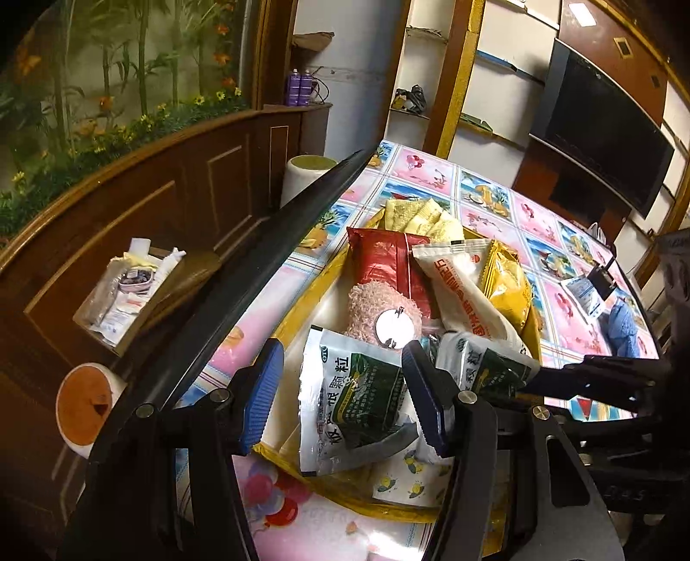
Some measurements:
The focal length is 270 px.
Q: Tell me by how much the open yellow box at pixel (297, 310) is farther from the camera than pixel (467, 338). Reply in plain English.
A: By about 3.8 cm.
Q: I'm trying to figure out how much farther back pixel (462, 256) is than the pink plush at pixel (379, 306). Any idea? Reply in plain English.
A: by 5.6 cm
Q: Length of the straight line joining pixel (275, 418) and pixel (169, 142)? Reply in plain English.
A: roughly 90.3 cm
Q: what's the real distance the white cylinder at pixel (308, 172) to the open yellow box at pixel (297, 310)
Reply in plain English.
A: 107.2 cm
Q: Which is more close to camera, the red packet at pixel (384, 259) or pixel (159, 96)? Reply in plain English.
A: The red packet at pixel (384, 259) sits closer.
Q: For this image, determine the depth of the white cylinder at pixel (308, 172). Reply in plain English.
A: 111.7 cm.
Q: Which sits in front relative to the camera, the white packet at pixel (461, 285) or pixel (169, 142)? Reply in plain English.
A: The white packet at pixel (461, 285) is nearer the lens.
Q: What is the distance between the camera and the yellow snack bag at pixel (504, 285)? Reply in plain English.
A: It's 18.8 cm away.
